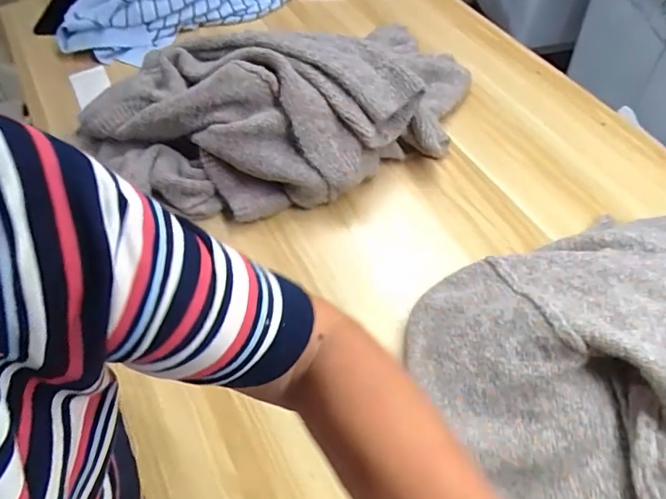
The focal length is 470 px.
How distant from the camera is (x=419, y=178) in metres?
0.826

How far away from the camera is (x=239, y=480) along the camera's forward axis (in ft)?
1.918

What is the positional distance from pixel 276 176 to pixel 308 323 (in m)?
0.482

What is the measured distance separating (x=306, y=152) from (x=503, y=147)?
40.4cm

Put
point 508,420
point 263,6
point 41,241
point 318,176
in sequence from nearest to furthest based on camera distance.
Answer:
point 41,241
point 508,420
point 318,176
point 263,6

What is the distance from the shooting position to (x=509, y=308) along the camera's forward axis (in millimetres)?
560

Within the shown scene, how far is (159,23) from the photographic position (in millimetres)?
1049

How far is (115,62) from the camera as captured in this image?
1.031m

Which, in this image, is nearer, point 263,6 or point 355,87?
point 355,87

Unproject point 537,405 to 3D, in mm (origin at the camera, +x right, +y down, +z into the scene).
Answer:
(222, 169, 511)

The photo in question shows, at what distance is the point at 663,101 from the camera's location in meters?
1.304

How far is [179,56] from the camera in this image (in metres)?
0.847

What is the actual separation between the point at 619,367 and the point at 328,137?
1.637 ft

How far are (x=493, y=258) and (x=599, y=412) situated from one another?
0.759 feet

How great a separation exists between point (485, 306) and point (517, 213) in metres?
0.276

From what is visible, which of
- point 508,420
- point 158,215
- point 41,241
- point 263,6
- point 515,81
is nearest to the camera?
point 41,241

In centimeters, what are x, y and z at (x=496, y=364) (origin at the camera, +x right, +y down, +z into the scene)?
(18.9, 13.3, 54.4)

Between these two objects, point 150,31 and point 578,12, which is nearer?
point 150,31

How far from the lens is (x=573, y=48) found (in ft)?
5.761

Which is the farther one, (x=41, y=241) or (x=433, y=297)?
(x=433, y=297)

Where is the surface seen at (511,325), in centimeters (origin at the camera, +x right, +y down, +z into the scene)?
(20.7, 8.8, 54.5)

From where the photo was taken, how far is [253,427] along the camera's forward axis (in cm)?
60.9

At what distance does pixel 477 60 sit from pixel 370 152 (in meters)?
0.432
